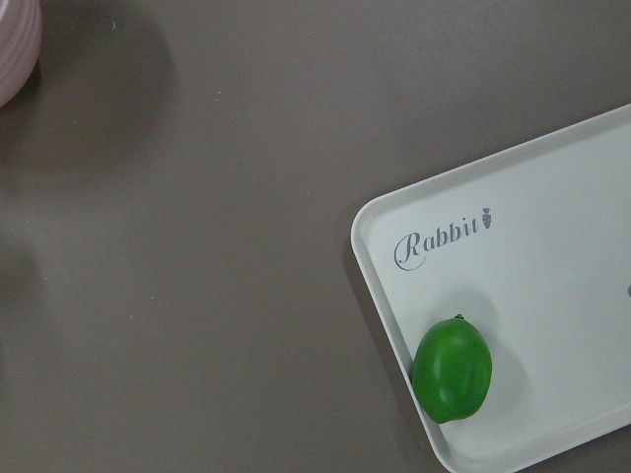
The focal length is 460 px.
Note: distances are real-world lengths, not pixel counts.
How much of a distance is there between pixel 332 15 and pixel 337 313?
0.262 meters

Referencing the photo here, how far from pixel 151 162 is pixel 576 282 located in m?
0.353

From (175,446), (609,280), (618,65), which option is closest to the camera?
(175,446)

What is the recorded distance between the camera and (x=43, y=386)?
34.4 cm

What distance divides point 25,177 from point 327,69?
0.269 meters

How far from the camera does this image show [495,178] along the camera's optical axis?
0.374m

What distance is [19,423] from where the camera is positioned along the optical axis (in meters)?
0.339

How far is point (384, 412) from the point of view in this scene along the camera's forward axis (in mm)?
337

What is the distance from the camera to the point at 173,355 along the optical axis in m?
0.348

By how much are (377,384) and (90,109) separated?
0.326 metres

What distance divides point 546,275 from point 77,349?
36.6 centimetres

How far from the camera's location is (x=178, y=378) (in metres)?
0.344

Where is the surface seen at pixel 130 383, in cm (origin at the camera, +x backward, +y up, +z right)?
(-34.4, -10.9, -13.9)

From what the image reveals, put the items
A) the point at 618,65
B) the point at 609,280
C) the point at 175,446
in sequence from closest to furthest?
the point at 175,446
the point at 609,280
the point at 618,65

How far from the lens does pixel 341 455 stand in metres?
0.332

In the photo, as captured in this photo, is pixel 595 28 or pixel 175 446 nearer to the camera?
pixel 175 446

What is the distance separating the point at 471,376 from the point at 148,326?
0.784ft

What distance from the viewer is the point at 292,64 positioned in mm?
397

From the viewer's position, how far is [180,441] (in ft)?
1.100

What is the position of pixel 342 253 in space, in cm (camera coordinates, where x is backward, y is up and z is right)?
(-36.3, -1.1, 2.1)

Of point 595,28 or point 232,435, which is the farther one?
point 595,28

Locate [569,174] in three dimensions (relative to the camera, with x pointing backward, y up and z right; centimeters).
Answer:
(-37.5, 5.3, 20.7)

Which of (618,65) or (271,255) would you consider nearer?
(271,255)
